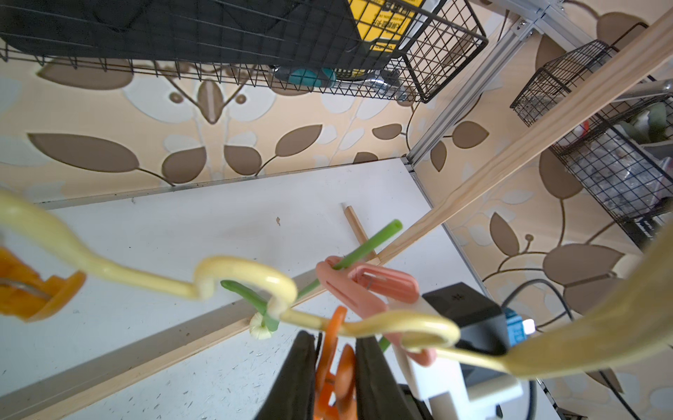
**Question:** At which pixel can you see an orange peg, and how far away, in mm?
**Answer:** (x=340, y=371), 73 millimeters

